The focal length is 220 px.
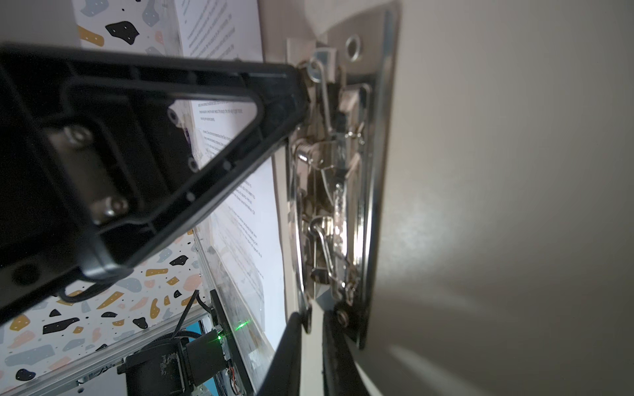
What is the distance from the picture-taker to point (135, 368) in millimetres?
307

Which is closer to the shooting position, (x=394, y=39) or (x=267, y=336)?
(x=394, y=39)

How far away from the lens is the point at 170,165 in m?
0.088

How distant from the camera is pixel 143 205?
0.074m

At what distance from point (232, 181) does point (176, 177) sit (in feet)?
0.110

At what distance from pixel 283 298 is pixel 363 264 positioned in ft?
0.292

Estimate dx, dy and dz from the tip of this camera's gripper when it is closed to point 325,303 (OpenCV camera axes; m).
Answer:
(0.007, -0.008, 0.000)

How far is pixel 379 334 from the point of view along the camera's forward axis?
77mm

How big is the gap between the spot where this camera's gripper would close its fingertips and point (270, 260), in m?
0.061

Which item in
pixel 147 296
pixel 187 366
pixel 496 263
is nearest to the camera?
pixel 496 263

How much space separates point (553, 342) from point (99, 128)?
0.393 feet

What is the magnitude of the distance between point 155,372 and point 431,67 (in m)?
0.446

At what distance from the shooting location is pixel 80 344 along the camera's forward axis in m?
0.558

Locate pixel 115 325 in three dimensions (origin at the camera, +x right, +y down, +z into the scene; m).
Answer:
(-0.525, 0.322, 0.590)

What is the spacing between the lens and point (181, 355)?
13.77 inches

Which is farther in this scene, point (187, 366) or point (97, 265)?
point (187, 366)

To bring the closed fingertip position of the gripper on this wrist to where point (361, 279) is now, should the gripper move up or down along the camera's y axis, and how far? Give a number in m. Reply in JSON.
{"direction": "up", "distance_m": 0.024}

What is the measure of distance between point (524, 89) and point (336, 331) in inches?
3.15

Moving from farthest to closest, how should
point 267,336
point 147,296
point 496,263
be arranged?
point 147,296
point 267,336
point 496,263

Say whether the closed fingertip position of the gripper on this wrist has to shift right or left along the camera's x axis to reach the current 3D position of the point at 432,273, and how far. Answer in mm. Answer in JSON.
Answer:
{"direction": "right", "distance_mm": 31}

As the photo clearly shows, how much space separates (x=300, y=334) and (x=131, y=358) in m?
0.382

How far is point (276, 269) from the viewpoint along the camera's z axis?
14.3cm

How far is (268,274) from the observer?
0.515 feet

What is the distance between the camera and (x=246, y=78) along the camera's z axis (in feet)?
0.221

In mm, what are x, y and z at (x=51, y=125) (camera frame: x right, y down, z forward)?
(-72, -18, 62)

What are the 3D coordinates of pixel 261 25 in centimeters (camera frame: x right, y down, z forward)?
(-2.2, -6.8, 9.4)

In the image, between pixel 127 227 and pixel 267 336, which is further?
pixel 267 336
